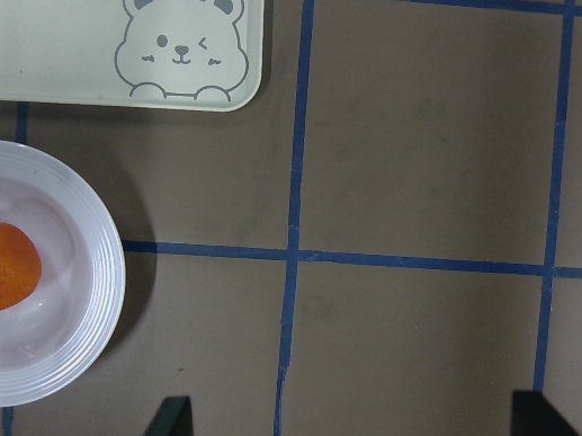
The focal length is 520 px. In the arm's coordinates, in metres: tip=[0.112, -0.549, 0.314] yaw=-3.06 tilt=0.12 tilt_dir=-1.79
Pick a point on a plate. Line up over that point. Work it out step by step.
Plate: pixel (98, 283)
Going straight down, the gripper lands at: (312, 285)
Error right in the image ≈ -0.185 m
Error up in the image ≈ 0.008 m
Image right, in the arm's axes = (cos(yaw), sin(yaw)) = (cos(-3.06), sin(-3.06)) = (-0.997, -0.082)
Image up, in the arm's axes = (-sin(yaw), cos(yaw)) = (0.082, -0.997)
Move = error right × image right + error up × image up = -0.185 × (-0.997, -0.082) + 0.008 × (0.082, -0.997) = (0.185, 0.007) m
New position = tip + move = (0.112, -0.549) + (0.185, 0.007) = (0.297, -0.542) m
Distance to move = √(0.185² + 0.007²) = 0.185 m
Lined up already (within 0.02 m)? 0.185 ≥ 0.02, so no
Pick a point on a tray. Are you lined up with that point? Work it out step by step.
Tray: pixel (93, 12)
Going straight down, the gripper lands at: (312, 285)
Error right in the image ≈ -0.190 m
Error up in the image ≈ 0.245 m
Image right, in the arm's axes = (cos(yaw), sin(yaw)) = (cos(-3.06), sin(-3.06)) = (-0.997, -0.082)
Image up, in the arm's axes = (-sin(yaw), cos(yaw)) = (0.082, -0.997)
Move = error right × image right + error up × image up = -0.190 × (-0.997, -0.082) + 0.245 × (0.082, -0.997) = (0.210, -0.229) m
New position = tip + move = (0.112, -0.549) + (0.210, -0.229) = (0.322, -0.778) m
Distance to move = √(0.210² + (-0.229)²) = 0.311 m
Lined up (within 0.02 m)? 0.311 ≥ 0.02, so no
